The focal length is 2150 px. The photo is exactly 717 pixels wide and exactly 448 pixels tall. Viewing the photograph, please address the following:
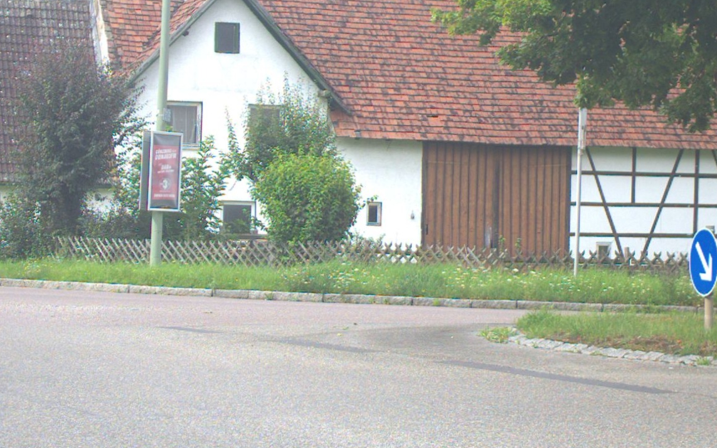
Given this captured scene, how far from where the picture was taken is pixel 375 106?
5801cm

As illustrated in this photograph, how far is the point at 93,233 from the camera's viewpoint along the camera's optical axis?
136 feet

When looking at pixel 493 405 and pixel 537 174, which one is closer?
pixel 493 405

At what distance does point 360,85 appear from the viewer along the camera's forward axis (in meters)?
58.5

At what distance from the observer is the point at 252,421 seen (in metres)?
13.7

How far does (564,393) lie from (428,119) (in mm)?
42718

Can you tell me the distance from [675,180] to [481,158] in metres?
5.78

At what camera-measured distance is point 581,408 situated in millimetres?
14748

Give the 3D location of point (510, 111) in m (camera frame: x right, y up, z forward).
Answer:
(4.16, 3.07, 59.27)

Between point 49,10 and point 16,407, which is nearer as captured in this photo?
point 16,407

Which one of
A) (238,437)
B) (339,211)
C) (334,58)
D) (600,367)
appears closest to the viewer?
(238,437)

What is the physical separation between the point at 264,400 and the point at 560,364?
13.3ft

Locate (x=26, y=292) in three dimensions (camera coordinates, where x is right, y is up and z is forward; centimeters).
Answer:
(-463, -96, 2985)

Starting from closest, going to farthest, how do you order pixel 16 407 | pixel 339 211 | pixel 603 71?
pixel 16 407
pixel 603 71
pixel 339 211

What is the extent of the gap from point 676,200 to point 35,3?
18701mm

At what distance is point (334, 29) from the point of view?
60.0 meters

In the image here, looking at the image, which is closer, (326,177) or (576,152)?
(326,177)

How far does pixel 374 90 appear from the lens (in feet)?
192

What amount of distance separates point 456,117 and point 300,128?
43.1 feet

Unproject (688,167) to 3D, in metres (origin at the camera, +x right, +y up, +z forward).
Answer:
(9.23, 1.58, 60.72)

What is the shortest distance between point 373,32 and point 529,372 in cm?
4327

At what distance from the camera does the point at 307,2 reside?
60.5 m

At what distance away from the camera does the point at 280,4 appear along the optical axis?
56470 millimetres
